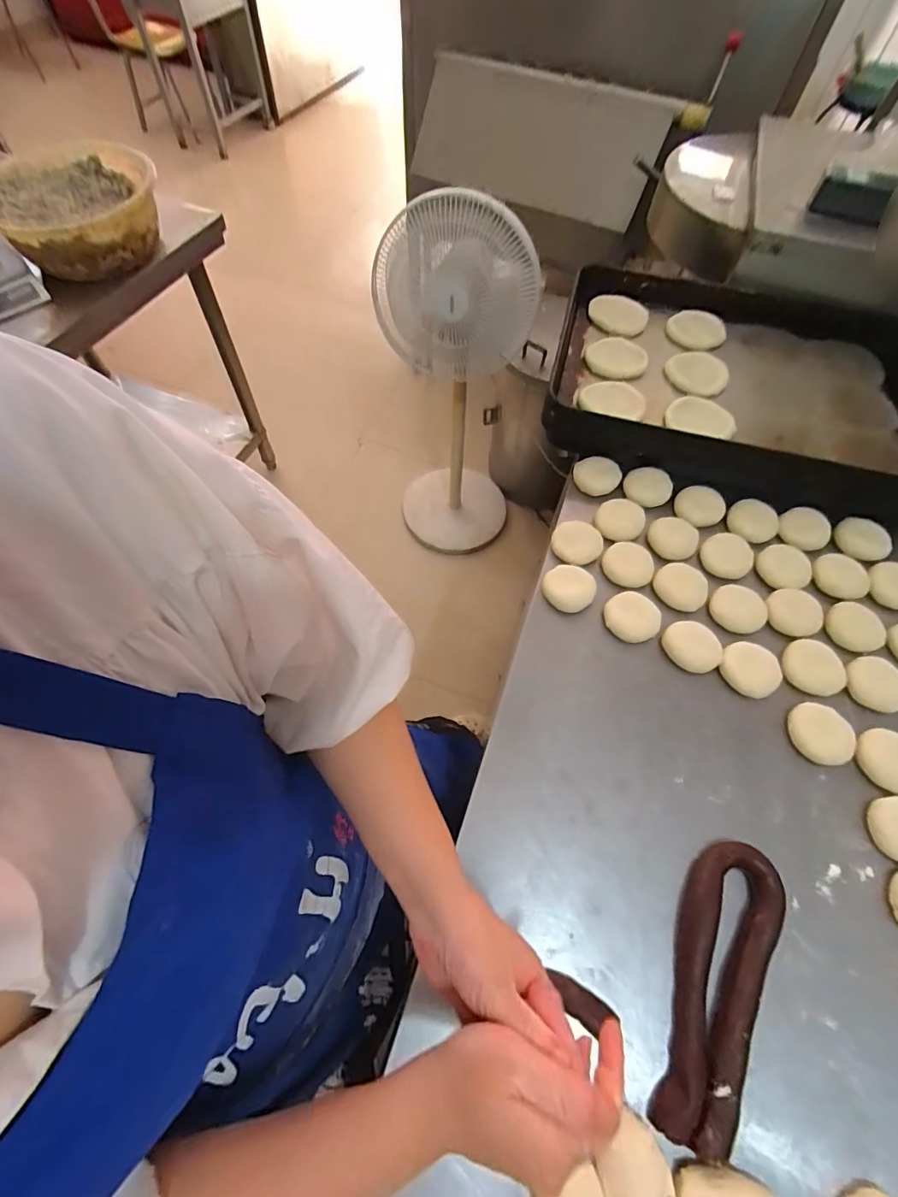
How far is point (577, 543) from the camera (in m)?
0.66
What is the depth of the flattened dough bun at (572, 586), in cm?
63.7
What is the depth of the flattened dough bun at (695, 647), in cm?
60.4
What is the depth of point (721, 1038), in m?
0.43
